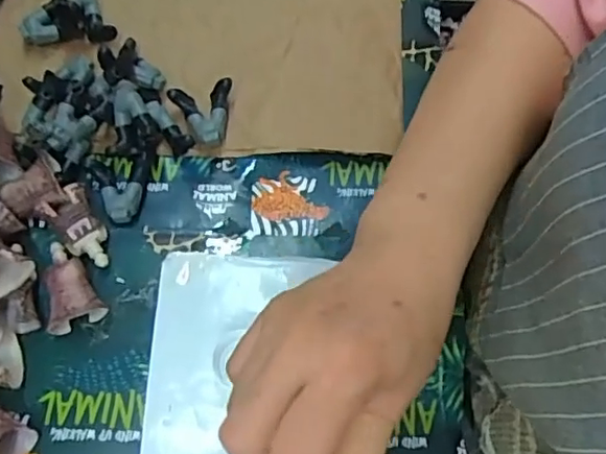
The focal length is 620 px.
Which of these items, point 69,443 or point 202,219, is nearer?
point 69,443

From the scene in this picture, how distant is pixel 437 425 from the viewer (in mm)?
322

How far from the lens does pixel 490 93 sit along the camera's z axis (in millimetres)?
303

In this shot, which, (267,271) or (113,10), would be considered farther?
(113,10)

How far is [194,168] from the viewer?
14.75 inches

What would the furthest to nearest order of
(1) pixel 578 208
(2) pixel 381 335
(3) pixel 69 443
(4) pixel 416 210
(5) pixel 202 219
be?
(5) pixel 202 219, (3) pixel 69 443, (4) pixel 416 210, (2) pixel 381 335, (1) pixel 578 208

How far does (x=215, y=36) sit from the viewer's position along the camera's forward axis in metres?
0.408

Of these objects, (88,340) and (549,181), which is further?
(88,340)

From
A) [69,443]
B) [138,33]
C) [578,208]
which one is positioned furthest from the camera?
[138,33]

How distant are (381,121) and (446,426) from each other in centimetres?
18.1

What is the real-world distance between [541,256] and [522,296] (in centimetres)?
2.5

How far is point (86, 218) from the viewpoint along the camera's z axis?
1.111 feet

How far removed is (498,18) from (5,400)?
0.318 metres

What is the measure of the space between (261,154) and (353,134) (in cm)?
5.7

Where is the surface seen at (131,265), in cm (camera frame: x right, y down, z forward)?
(-9.8, 2.2, 34.6)

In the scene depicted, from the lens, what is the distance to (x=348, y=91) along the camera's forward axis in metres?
0.392

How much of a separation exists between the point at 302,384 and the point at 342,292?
4.5 centimetres

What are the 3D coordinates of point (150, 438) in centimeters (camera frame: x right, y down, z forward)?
(-7.8, 10.8, 31.0)

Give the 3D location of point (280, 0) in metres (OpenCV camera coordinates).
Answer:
(-0.015, -0.153, 0.418)

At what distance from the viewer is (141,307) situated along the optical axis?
338 mm

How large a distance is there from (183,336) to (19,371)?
0.087 m

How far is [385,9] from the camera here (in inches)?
16.60

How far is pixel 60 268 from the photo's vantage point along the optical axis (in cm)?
32.8
